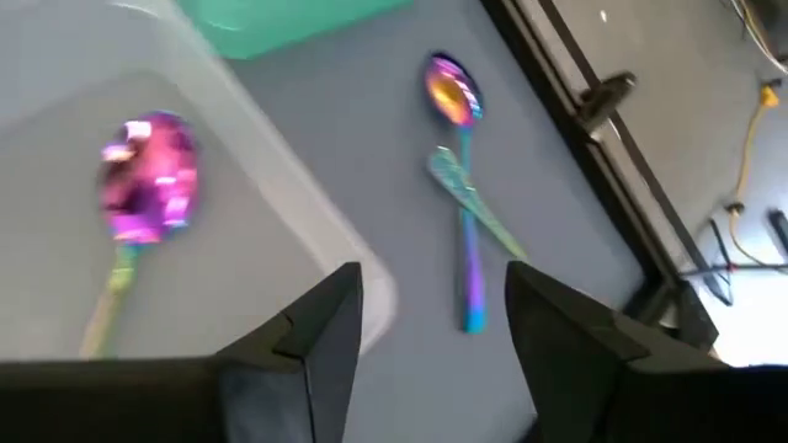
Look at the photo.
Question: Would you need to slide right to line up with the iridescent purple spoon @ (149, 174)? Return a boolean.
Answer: False

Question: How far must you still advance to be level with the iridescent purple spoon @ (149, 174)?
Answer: Roughly 93 mm

